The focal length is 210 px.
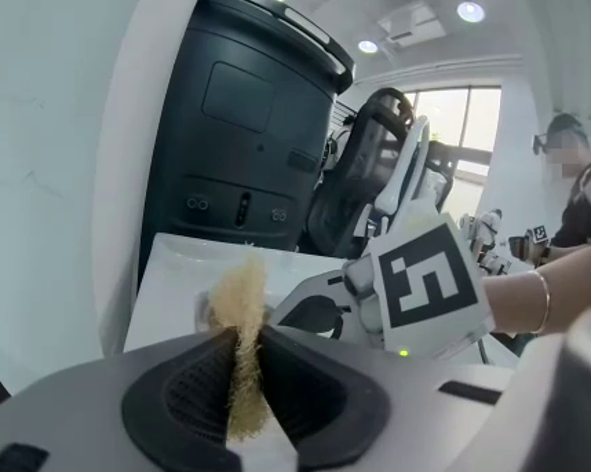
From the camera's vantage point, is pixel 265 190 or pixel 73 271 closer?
pixel 73 271

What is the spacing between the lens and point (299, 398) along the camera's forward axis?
0.254 ft

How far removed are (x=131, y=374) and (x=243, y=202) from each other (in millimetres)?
465

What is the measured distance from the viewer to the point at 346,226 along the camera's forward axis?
89.8 cm

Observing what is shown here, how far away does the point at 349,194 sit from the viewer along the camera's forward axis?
33.16 inches

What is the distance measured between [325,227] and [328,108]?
47.0 cm

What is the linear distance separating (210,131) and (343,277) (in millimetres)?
387

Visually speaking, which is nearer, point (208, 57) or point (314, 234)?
point (208, 57)

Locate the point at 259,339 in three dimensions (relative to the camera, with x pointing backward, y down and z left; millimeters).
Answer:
(-100, 54, 17)

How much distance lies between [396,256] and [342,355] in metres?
0.084

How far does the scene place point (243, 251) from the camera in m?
0.381

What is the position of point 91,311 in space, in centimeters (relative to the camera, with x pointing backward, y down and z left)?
(-12.3, 7.1, 17.6)

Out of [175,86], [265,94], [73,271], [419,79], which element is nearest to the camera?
[73,271]

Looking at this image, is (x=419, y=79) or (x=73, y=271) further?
(x=419, y=79)

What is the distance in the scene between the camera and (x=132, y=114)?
13.5cm

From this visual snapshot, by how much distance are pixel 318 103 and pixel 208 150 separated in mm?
337

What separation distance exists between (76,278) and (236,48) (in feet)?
1.633

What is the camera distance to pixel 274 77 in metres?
0.411

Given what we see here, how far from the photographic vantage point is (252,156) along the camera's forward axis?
45.4cm

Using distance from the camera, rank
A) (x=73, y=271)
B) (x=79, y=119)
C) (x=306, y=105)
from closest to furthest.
1. (x=79, y=119)
2. (x=73, y=271)
3. (x=306, y=105)

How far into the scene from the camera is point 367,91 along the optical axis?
570.6 cm

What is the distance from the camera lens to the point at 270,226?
574 mm

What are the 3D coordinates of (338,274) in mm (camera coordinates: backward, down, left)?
(-195, 36, -40)
